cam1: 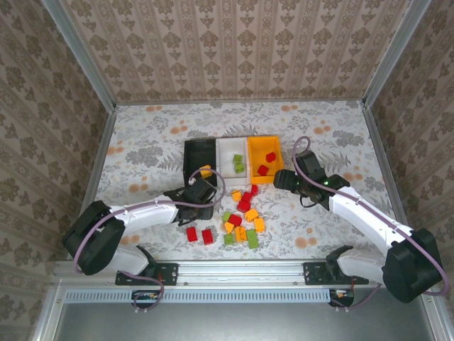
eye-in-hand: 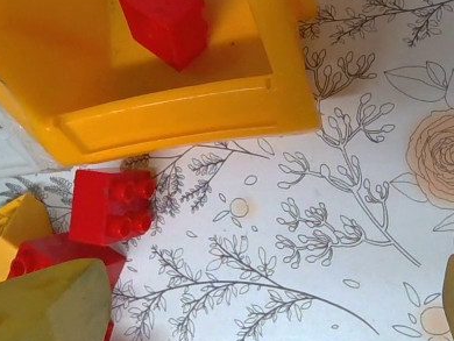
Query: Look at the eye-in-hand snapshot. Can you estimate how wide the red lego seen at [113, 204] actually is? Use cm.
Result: Around 3.8 centimeters.
